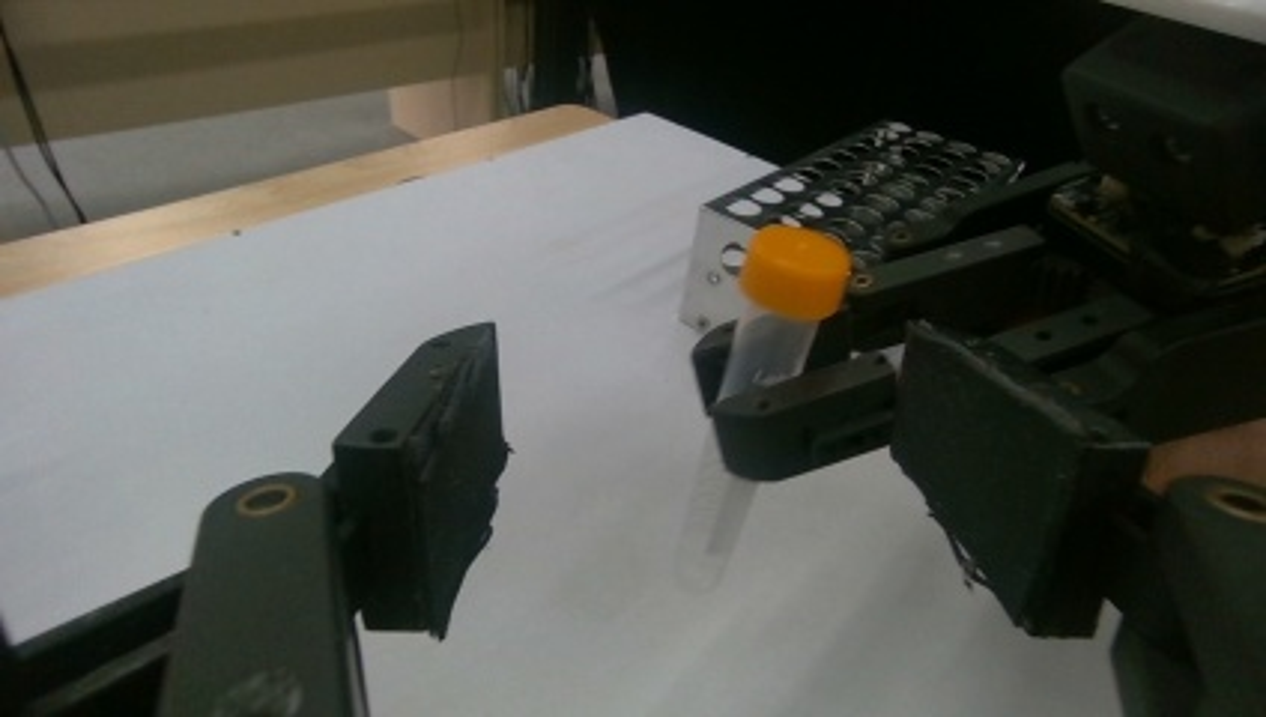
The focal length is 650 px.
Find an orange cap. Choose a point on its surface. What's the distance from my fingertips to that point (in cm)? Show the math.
Where the fingertips would meet: pixel (689, 370), depth: about 11.2 cm
Orange cap: pixel (798, 264), depth: about 12.2 cm
Ahead = object depth - fingertip depth = 12.2 - 11.2 = 1.0 cm
Right of the fingertips: about 2.1 cm
Down from the fingertips: about -2.0 cm
Straight-line distance = sqrt(ahead^2 + right^2 + down^2) = sqrt(1.0^2 + 2.1^2 + (-2.0)^2) = 3.1 cm
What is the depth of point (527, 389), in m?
0.322
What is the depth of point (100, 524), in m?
0.239
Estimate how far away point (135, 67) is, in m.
1.222
